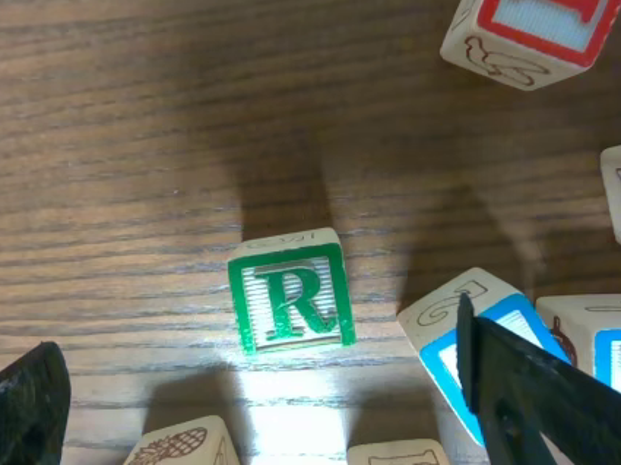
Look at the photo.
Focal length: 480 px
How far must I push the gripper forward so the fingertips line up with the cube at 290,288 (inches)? Roughly 1 inch.
